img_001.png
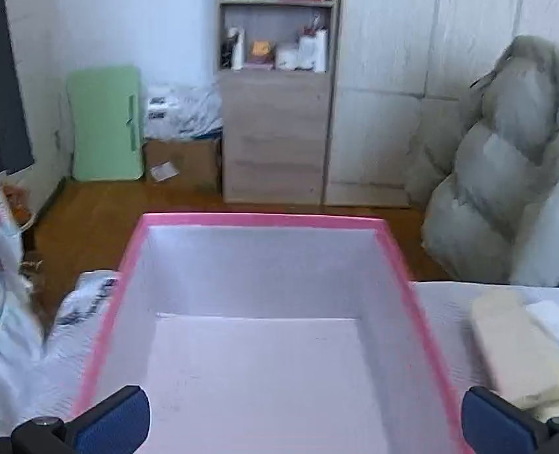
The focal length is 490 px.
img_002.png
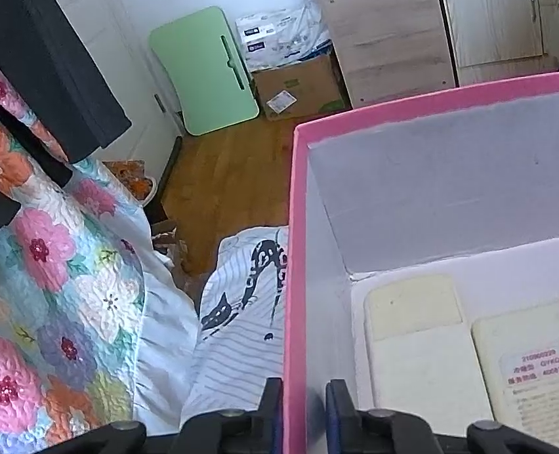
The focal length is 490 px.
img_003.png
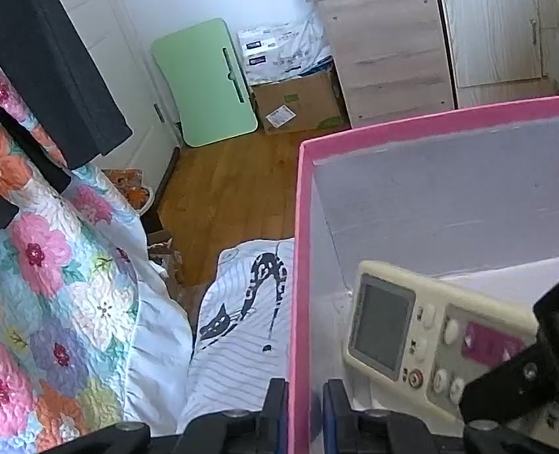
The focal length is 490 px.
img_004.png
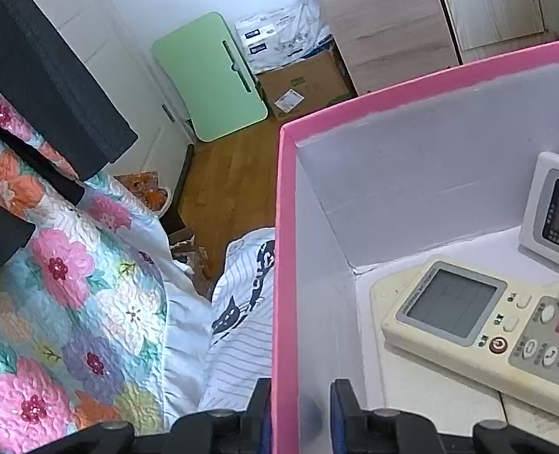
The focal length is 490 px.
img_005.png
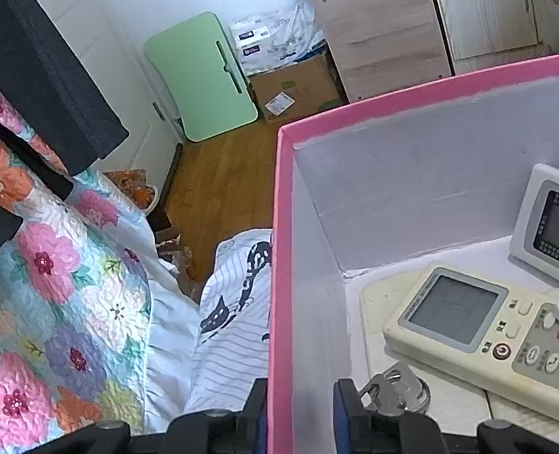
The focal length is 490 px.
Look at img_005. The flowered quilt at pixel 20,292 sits 80 cm from the camera.
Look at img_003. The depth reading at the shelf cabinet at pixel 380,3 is 168 cm.
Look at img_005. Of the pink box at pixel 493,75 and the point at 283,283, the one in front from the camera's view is the point at 283,283.
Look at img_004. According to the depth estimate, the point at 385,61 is 186 cm from the camera.
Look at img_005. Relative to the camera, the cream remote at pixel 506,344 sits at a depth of 19 cm.
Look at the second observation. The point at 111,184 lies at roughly 107 cm from the camera.
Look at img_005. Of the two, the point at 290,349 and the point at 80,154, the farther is the point at 80,154.
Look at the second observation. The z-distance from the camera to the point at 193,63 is 221 cm.
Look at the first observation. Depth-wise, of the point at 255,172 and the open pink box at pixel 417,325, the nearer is the open pink box at pixel 417,325.
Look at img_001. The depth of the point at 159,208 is 218 cm.
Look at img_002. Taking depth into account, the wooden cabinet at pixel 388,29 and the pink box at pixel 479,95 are 173 cm apart.
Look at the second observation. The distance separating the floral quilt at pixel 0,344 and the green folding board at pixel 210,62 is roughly 183 cm.
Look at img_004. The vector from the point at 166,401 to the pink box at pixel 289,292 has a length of 91 cm.
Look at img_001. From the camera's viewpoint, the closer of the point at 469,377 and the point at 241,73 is the point at 469,377.
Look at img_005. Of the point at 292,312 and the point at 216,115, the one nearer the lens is the point at 292,312.
